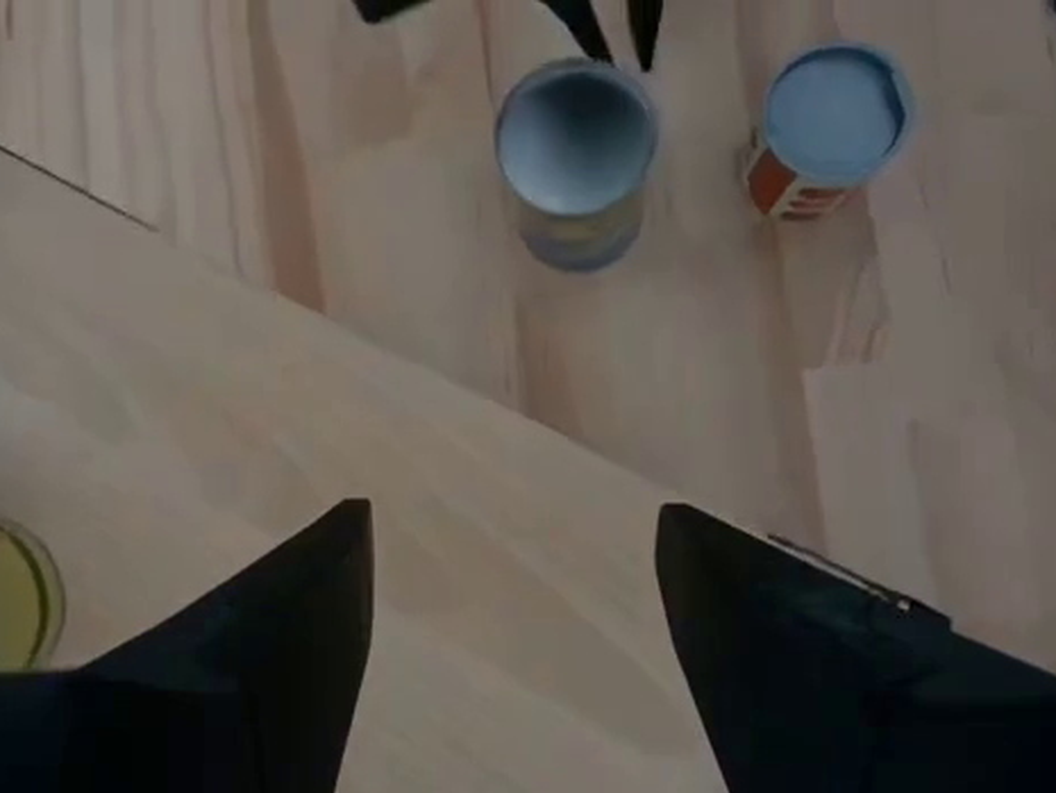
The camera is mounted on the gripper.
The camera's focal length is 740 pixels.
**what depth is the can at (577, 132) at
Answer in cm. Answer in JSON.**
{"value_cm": 30.2}

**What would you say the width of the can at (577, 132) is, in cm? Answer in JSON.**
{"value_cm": 6.1}

